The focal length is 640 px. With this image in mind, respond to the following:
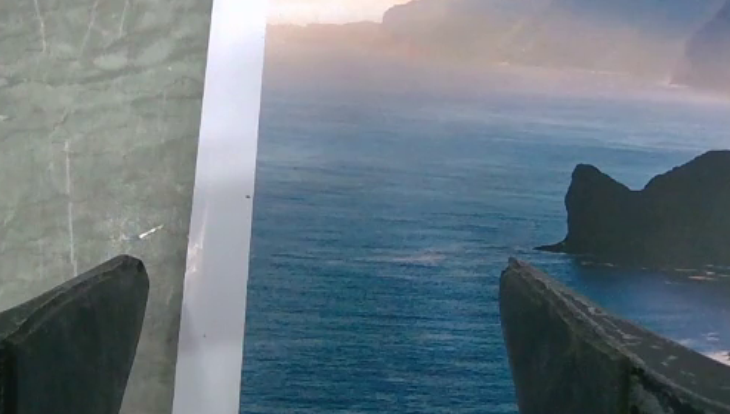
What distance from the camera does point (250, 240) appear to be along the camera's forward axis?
17.4cm

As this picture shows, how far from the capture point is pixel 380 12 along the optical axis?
20.1 cm

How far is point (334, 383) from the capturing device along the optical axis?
16.4 cm

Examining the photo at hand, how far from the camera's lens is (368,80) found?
7.59 inches

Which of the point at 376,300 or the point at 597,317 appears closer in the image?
the point at 597,317

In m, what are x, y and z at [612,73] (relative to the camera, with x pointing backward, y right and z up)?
(-0.200, 0.077, 0.042)

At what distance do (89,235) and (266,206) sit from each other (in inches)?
1.96

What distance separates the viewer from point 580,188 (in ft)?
0.612

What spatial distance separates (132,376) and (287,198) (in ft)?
0.204

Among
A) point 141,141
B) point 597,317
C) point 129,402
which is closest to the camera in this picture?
point 597,317

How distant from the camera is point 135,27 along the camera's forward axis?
0.644 ft

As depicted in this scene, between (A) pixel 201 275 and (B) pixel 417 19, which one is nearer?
(A) pixel 201 275

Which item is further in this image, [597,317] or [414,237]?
[414,237]

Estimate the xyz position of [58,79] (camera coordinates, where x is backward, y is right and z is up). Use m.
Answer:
(-0.188, -0.093, 0.039)

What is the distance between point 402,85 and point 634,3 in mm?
84

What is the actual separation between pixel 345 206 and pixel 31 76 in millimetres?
103

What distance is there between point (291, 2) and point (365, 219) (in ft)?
0.245

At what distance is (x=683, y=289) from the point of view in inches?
7.06

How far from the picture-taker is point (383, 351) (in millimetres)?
168

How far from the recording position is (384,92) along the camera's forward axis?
0.192 m

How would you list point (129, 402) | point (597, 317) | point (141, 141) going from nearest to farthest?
1. point (597, 317)
2. point (129, 402)
3. point (141, 141)

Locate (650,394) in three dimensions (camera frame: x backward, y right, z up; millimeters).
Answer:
(-77, 34, -22)

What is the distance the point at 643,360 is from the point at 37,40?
0.617 feet
